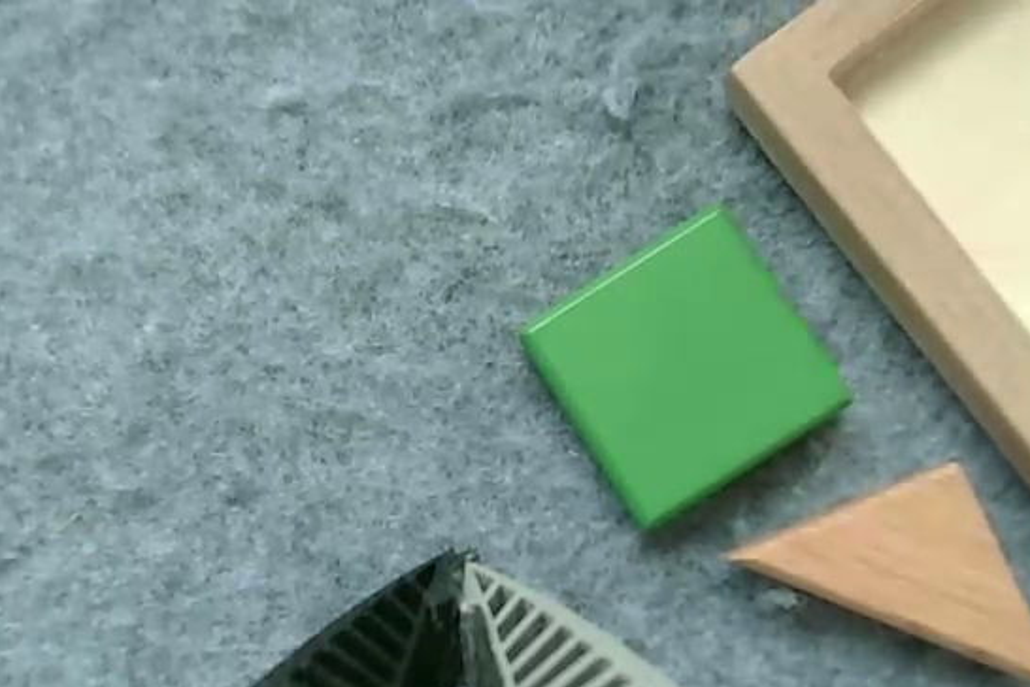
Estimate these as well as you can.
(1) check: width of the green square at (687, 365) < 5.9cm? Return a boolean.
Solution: true
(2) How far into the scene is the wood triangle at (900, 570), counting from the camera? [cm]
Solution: Maybe 11.7cm.
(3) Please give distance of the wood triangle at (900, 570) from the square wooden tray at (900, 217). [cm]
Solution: I get 4.9cm.
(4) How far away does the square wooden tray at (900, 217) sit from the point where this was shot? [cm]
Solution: 12.1cm or so.
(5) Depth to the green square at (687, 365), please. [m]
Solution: I'd say 0.122m.
